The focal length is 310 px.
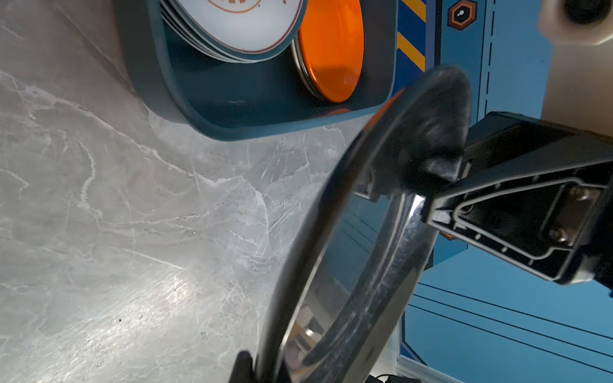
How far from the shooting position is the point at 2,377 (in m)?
0.157

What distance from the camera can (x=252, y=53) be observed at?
247 millimetres

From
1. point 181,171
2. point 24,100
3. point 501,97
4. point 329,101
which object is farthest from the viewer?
point 501,97

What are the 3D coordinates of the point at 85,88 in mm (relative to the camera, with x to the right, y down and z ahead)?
(-143, -63, 180)

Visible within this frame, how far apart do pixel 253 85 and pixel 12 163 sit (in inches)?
8.13

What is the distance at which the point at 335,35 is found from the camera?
394 millimetres

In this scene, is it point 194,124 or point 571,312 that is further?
point 571,312

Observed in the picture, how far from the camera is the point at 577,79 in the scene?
0.591ft

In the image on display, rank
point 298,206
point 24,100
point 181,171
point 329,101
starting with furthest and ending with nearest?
point 298,206 > point 329,101 > point 181,171 > point 24,100

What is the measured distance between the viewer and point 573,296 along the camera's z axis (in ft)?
2.124

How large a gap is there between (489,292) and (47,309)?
0.793 metres

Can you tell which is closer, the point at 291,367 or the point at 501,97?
the point at 291,367

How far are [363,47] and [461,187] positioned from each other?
32.9 cm

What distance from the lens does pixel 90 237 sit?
0.628ft

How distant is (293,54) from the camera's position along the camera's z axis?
33.3 cm

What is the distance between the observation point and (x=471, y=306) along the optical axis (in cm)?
76.0

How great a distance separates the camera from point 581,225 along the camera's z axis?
0.544ft

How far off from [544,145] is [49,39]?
28.5 centimetres

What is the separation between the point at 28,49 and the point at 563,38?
283 millimetres

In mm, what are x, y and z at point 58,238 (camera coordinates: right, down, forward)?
(-159, 28, 175)

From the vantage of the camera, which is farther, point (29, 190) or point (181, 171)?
point (181, 171)

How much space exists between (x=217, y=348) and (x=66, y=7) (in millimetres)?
297

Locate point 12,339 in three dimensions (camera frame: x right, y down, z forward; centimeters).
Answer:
(-17.7, 8.4, 16.0)
